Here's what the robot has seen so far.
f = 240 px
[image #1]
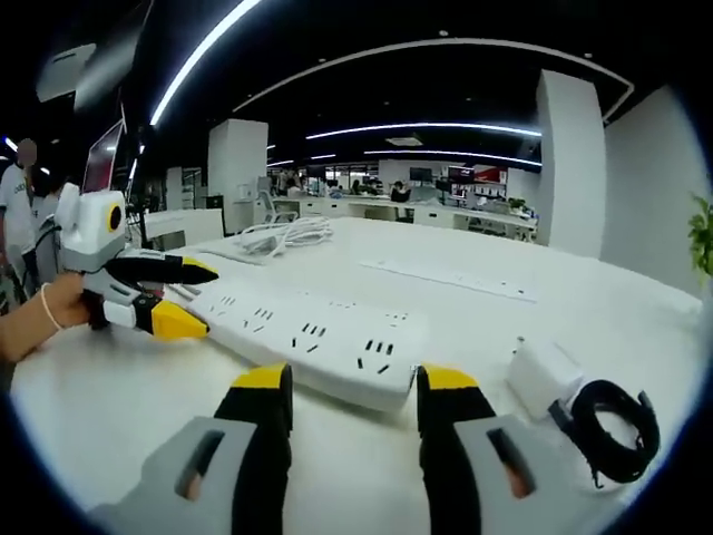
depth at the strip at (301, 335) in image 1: 5.7 in
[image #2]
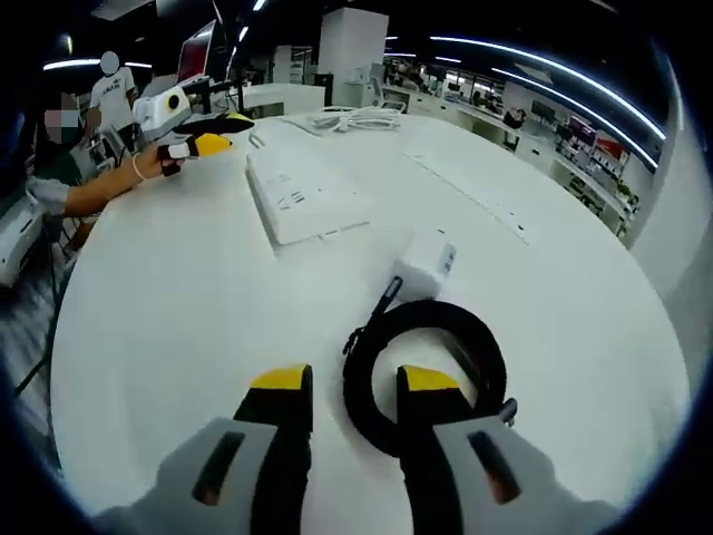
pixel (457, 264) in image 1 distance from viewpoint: 16.5 in
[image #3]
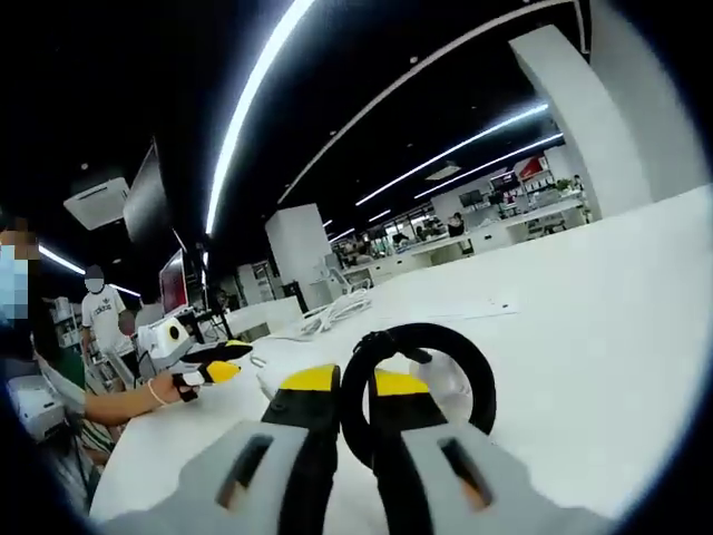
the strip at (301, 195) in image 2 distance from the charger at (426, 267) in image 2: 5.3 in
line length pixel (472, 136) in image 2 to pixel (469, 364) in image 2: 34.8 in
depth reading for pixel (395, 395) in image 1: 4.2 in
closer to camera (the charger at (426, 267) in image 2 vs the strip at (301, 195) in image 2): the charger
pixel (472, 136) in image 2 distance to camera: 28.2 in
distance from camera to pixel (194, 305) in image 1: 6.8 in
